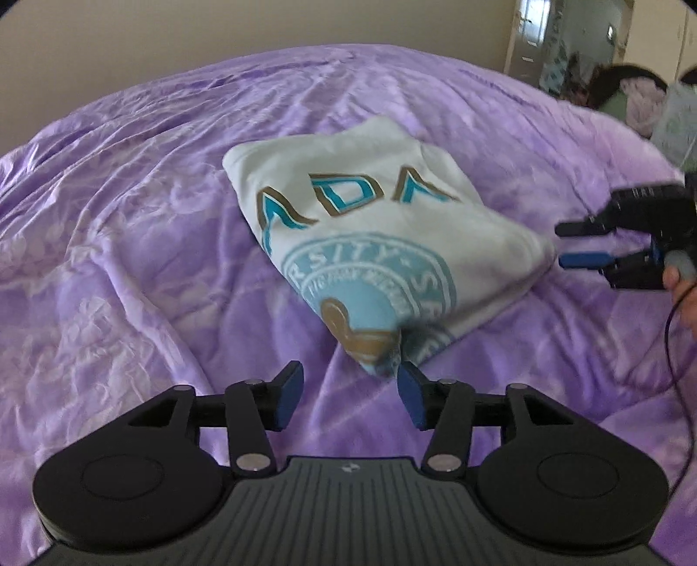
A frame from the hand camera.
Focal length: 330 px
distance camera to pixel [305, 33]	141.1 centimetres
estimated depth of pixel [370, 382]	21.9 centimetres
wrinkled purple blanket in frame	Yes
